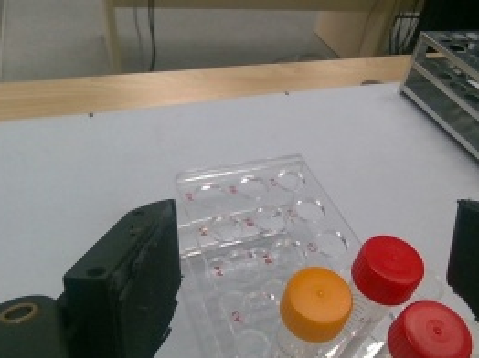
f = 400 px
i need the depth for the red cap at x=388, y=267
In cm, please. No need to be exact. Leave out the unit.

12

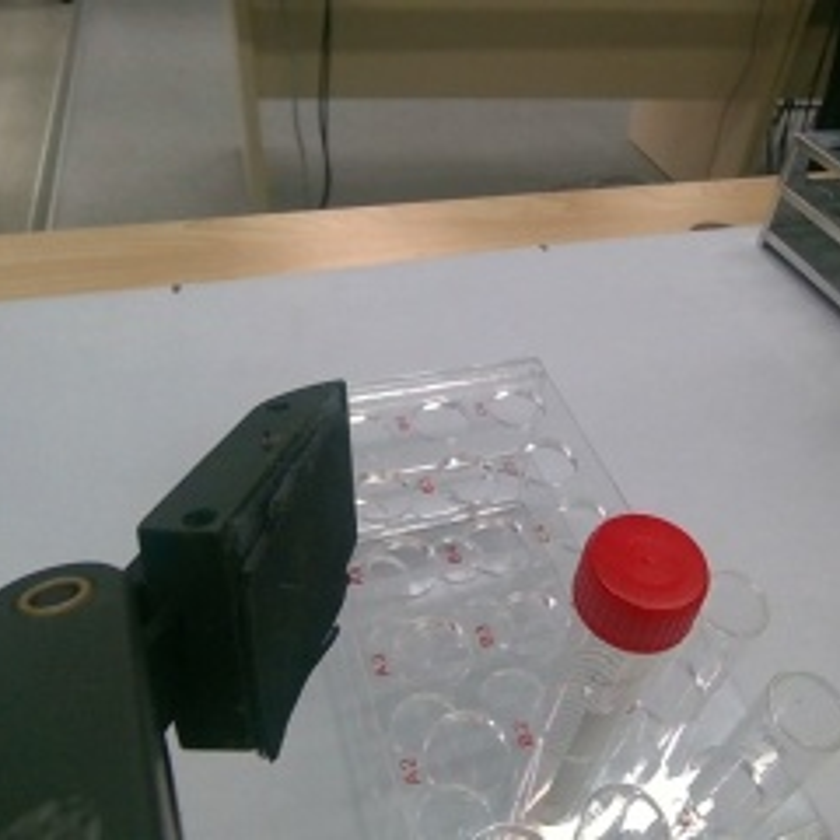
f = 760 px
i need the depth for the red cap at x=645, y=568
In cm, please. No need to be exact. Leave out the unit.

12

